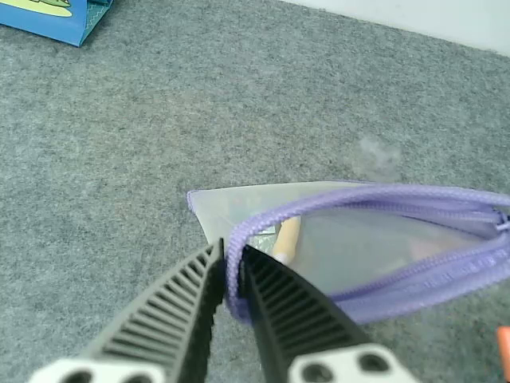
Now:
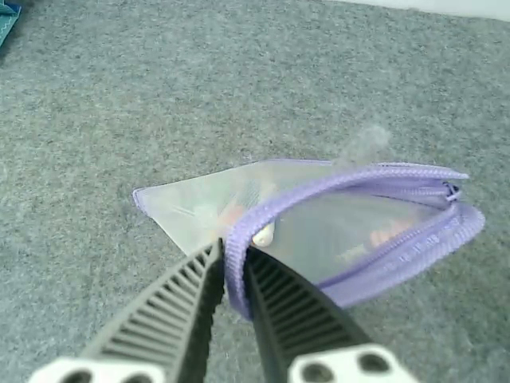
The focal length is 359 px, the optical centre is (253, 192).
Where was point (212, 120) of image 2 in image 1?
[276, 132]
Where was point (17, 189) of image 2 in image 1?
[85, 168]
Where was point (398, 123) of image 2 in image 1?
[462, 163]
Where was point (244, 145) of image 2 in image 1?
[303, 161]
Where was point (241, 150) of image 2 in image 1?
[300, 165]
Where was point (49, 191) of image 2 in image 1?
[114, 175]
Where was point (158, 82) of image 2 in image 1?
[229, 87]
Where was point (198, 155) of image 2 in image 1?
[258, 164]
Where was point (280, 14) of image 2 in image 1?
[356, 38]
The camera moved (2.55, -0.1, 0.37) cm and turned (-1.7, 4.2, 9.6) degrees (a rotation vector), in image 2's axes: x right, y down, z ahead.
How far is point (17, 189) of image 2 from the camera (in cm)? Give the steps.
Match in image 1: (85, 168)
Lens distortion: small
Without the rotation = (85, 168) rotated by (1.7, -4.2, -9.6) degrees = (49, 188)
Disparity in x = 49 - 17 = 32 px
Pixels from centre = 49 - 253 = -204 px
Depth = (focal length * move right - pixels from centre * move ahead) / disparity = (359 * 2.55 - (-204) * 0.37) / 32 = (915.45 - (-75.48)) / 32 = 990.93 / 32 = 31.0 cm
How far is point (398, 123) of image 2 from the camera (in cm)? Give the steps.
Match in image 1: (462, 163)
Lens distortion: small
Without the rotation = (462, 163) rotated by (1.7, -4.2, -9.6) degrees = (421, 122)
Disparity in x = 421 - 398 = 23 px
Pixels from centre = 421 - 253 = 168 px
Depth = (focal length * move right - pixels from centre * move ahead) / disparity = (359 * 2.55 - 168 * 0.37) / 23 = (915.45 - 62.16) / 23 = 853.29 / 23 = 37.1 cm
